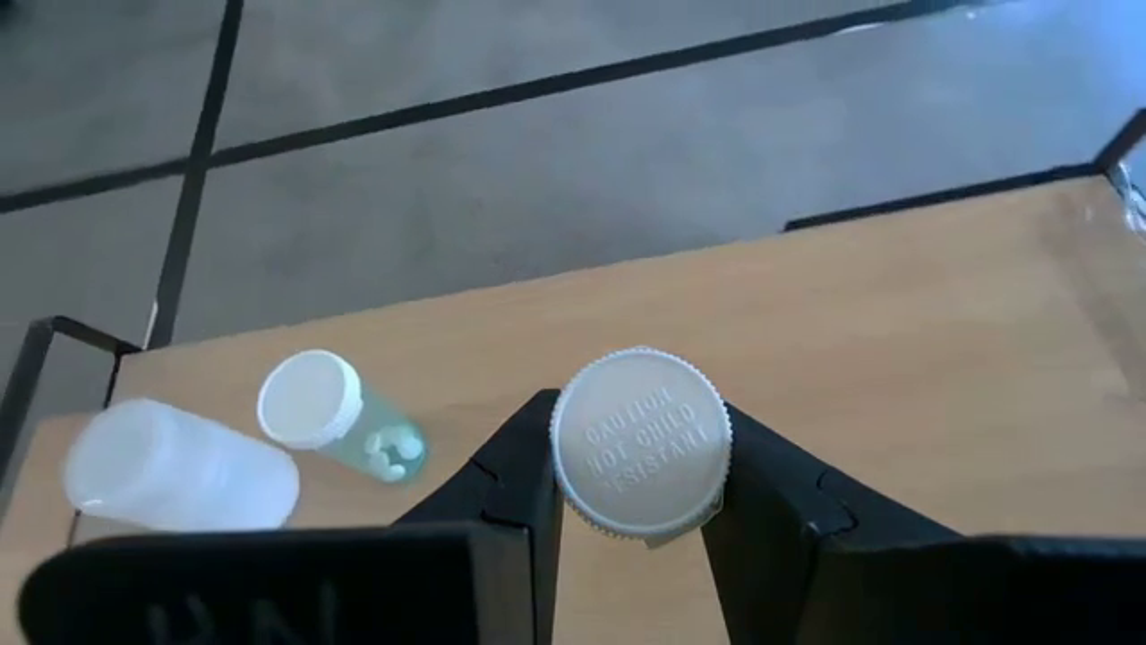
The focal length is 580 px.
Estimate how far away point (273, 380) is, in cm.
15.5
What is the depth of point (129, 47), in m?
2.163
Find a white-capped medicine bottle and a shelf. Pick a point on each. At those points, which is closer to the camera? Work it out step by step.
White-capped medicine bottle: at (640, 445), depth ≈ 8.4 cm
Shelf: at (896, 307), depth ≈ 20.7 cm
Comparison: 8.4 < 20.7
Closer: white-capped medicine bottle
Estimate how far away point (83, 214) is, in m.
1.752
